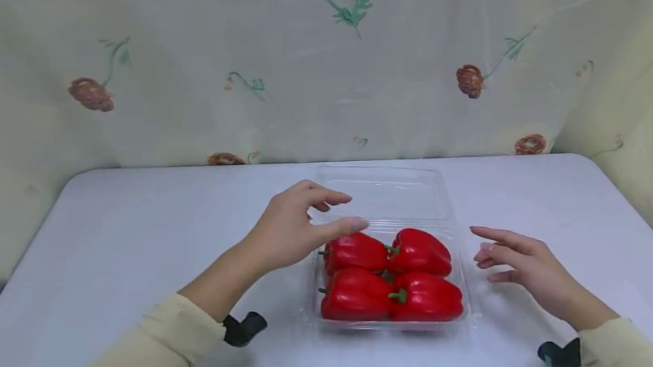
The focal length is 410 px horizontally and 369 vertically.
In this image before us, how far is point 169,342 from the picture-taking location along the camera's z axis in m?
0.373

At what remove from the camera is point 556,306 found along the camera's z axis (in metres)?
0.466

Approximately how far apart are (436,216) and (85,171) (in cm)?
60.8

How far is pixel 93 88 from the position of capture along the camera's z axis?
0.641 meters

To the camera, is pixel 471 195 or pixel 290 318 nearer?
pixel 290 318

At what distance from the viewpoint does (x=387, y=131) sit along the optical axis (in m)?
0.766

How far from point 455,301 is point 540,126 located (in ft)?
1.456

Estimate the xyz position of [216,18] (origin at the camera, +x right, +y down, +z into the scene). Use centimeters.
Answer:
(-14.9, -24.9, 56.6)

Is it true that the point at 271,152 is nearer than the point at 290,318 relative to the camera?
No

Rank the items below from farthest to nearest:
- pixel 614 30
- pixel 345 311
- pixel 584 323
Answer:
pixel 614 30 → pixel 345 311 → pixel 584 323

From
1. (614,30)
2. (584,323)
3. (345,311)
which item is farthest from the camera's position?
(614,30)

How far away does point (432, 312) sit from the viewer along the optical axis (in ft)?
1.690

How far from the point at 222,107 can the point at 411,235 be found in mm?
382

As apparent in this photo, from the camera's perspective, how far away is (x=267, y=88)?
0.673 metres

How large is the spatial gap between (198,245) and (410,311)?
34.8cm

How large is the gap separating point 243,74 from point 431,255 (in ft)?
1.349

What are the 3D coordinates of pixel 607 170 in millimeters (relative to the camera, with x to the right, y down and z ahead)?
(563, -29, 786)

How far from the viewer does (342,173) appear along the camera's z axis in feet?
2.460

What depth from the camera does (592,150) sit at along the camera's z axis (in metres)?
0.816

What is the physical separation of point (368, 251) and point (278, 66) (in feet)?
1.113

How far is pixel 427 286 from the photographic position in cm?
52.7

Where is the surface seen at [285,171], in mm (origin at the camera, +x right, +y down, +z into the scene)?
(-73, -25, 758)

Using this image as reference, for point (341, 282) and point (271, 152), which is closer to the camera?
point (341, 282)
